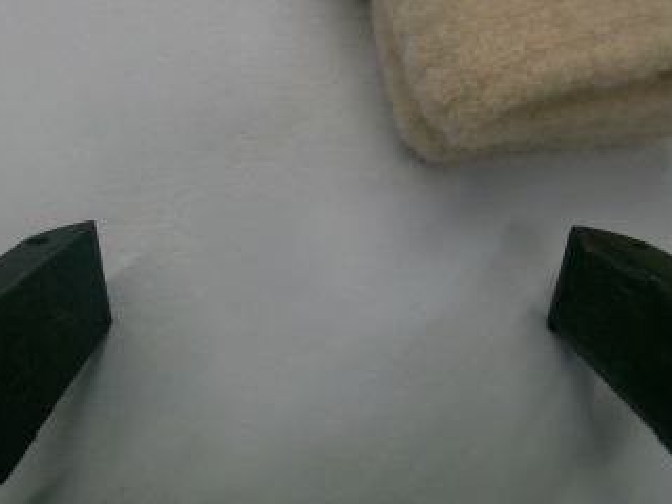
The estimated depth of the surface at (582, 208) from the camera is 117 mm.
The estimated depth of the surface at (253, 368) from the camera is 93 mm.
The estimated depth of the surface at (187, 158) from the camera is 112 mm.
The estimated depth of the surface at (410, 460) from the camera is 89 mm.
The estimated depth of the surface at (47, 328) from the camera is 66 mm.
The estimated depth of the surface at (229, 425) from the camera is 88 mm.
